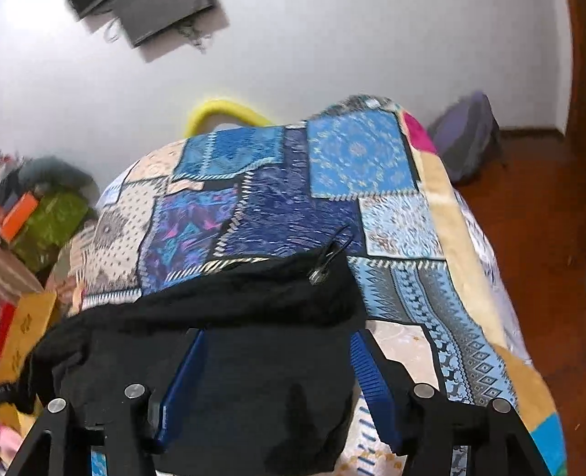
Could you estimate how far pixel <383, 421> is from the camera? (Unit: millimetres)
Depth: 67 mm.
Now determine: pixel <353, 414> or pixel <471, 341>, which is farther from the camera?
The more distant is pixel <471, 341>.
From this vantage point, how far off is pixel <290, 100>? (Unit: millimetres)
Estimated at 1212 mm.
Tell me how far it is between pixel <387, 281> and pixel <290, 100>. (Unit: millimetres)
About 1114 mm apart.
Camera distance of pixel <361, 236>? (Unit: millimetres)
Roughly 423 mm from the viewpoint.
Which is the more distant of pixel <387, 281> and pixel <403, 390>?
pixel <387, 281>
